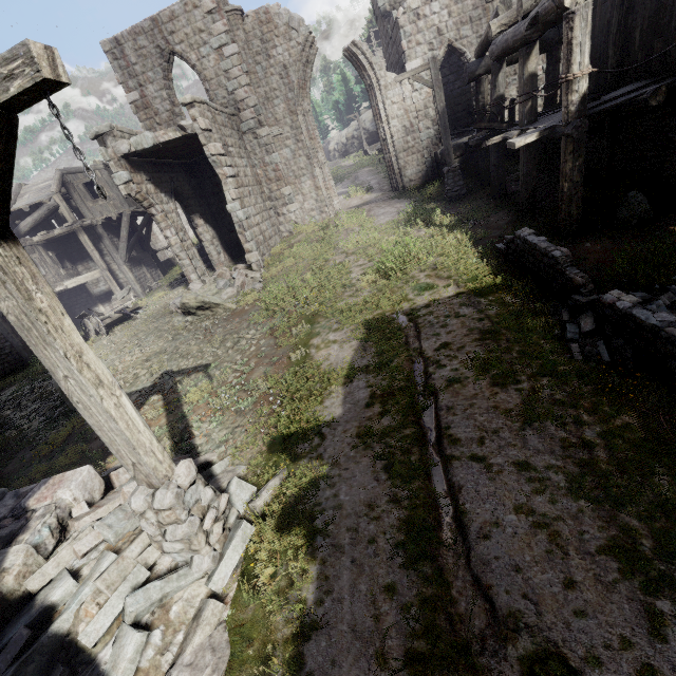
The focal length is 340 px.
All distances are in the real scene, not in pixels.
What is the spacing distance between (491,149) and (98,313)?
17.7 meters

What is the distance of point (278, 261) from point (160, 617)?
13072 mm

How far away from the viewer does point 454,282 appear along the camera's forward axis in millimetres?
7664

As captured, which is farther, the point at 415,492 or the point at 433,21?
the point at 433,21

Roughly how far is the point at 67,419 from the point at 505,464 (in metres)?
10.5

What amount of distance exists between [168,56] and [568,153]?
1775 centimetres

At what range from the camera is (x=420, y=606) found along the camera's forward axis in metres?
2.91

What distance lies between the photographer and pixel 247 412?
6395 millimetres

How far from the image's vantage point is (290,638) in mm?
3023

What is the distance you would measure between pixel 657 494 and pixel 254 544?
13.5 feet

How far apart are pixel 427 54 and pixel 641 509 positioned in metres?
19.2

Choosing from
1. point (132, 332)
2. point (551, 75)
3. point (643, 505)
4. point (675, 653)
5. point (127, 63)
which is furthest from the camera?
point (127, 63)

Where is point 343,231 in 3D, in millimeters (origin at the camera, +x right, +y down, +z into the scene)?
(254, -4642, 14781)

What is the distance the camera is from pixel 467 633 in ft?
8.80

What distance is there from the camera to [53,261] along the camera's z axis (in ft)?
65.0

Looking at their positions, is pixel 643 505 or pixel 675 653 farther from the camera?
pixel 643 505

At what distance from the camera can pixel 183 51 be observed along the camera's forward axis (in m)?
15.5

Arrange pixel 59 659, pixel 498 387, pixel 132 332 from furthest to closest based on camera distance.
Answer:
pixel 132 332
pixel 498 387
pixel 59 659

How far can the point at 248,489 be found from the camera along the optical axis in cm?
461

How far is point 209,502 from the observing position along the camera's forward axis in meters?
3.95

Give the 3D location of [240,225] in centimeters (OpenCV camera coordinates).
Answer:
(-397, -458, 1375)

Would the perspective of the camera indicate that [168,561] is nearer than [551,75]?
Yes

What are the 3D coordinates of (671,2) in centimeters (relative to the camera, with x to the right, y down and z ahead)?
(645, -649, 654)
